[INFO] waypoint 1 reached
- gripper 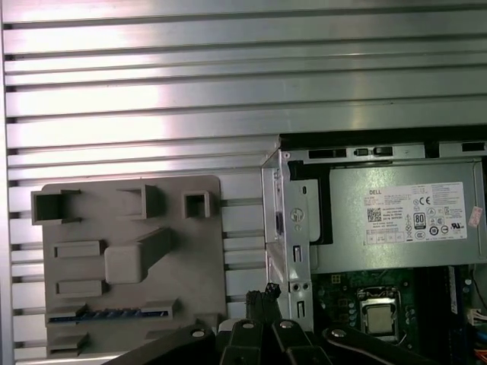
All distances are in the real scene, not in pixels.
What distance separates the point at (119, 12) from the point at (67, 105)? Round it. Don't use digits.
fourteen centimetres
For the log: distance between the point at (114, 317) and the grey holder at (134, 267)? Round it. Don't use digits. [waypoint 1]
sixteen centimetres
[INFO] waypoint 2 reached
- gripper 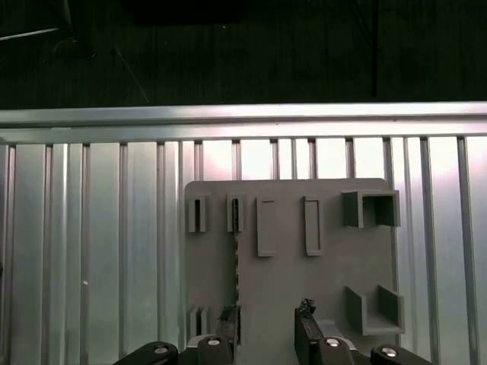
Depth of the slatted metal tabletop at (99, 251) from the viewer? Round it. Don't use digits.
thirty-one centimetres
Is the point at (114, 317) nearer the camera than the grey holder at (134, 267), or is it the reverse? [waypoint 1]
the grey holder at (134, 267)
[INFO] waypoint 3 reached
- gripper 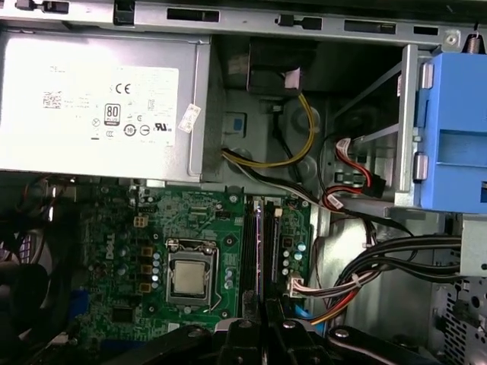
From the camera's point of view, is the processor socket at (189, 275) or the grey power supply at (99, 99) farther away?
the processor socket
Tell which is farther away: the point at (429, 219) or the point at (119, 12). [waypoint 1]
the point at (119, 12)
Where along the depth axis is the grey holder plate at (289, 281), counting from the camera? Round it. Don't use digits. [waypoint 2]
thirty centimetres
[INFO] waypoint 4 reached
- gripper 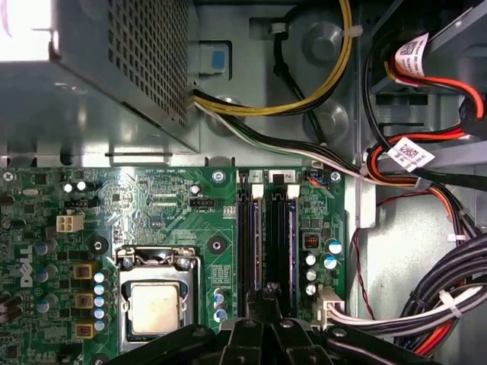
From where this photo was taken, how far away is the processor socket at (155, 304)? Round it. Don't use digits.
eighteen centimetres
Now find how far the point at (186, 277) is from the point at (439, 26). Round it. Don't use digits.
eighteen centimetres
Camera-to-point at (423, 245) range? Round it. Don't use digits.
twenty centimetres
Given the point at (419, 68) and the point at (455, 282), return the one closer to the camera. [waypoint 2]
the point at (455, 282)
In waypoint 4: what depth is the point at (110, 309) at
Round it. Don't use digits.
nineteen centimetres
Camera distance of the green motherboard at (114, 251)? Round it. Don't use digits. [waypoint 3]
thirty-one centimetres
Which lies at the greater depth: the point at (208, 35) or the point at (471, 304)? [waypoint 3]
the point at (471, 304)
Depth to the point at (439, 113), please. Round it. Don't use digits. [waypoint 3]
fifteen centimetres
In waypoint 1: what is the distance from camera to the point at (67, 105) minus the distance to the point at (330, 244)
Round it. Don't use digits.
seventeen centimetres
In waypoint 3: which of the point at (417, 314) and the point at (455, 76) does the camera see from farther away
the point at (417, 314)
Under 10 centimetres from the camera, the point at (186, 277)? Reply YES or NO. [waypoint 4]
NO
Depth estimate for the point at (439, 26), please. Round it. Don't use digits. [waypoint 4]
twelve centimetres
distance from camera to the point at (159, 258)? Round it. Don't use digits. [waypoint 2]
thirty-one centimetres
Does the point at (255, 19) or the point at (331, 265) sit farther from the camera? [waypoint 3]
the point at (331, 265)
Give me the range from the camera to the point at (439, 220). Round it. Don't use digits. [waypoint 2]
thirty-one centimetres
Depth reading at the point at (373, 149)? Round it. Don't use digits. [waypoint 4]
sixteen centimetres
